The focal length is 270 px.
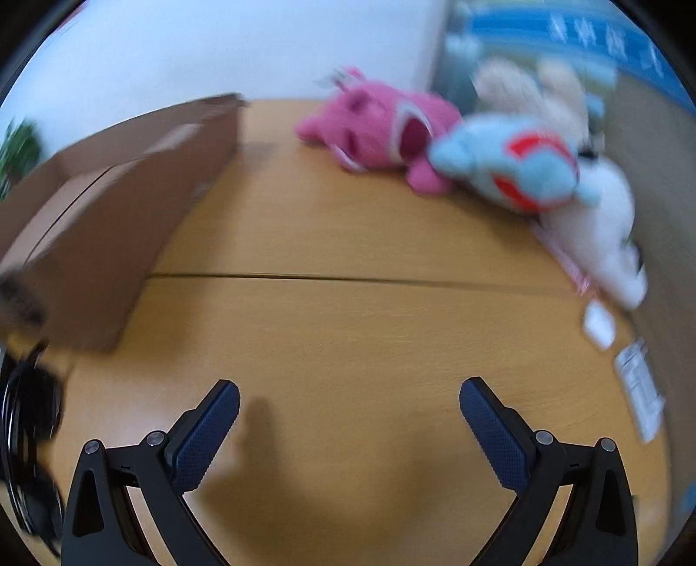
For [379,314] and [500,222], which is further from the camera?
[500,222]

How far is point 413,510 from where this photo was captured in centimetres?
9.9

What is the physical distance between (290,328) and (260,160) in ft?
0.833

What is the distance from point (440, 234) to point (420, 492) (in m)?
0.211

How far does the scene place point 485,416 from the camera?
0.084 m

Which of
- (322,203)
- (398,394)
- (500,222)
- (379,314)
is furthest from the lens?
(500,222)

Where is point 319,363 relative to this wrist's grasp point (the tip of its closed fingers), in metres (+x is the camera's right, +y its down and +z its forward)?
(-0.017, -0.003, 0.015)

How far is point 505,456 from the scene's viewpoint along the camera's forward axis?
0.214ft

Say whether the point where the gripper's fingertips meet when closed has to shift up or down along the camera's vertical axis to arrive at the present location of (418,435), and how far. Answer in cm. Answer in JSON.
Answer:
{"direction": "down", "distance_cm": 3.3}

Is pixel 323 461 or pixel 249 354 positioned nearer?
pixel 323 461

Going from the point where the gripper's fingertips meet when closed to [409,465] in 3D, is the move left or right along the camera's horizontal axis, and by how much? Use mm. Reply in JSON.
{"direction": "right", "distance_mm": 30}

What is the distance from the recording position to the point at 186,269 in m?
0.172

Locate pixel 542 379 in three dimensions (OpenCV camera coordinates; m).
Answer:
(0.141, 0.056, 0.151)

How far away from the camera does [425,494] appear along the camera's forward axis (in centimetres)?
10.4

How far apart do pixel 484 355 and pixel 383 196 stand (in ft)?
0.616

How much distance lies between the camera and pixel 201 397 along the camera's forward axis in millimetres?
121

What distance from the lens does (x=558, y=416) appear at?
13.3 cm

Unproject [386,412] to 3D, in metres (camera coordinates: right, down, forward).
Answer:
(0.020, 0.058, 0.131)

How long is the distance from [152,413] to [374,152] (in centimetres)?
30.8

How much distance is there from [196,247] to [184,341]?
0.283ft

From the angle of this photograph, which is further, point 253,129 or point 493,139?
point 253,129

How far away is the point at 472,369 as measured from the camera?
0.499 feet

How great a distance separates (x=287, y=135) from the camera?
36.9 cm

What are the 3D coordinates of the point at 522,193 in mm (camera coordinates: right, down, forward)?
(156, -98, 188)

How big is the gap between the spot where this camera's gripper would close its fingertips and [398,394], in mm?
31

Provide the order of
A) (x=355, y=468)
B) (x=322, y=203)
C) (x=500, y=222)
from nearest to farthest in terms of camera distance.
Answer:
1. (x=355, y=468)
2. (x=322, y=203)
3. (x=500, y=222)

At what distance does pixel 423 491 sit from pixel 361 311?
11.4cm
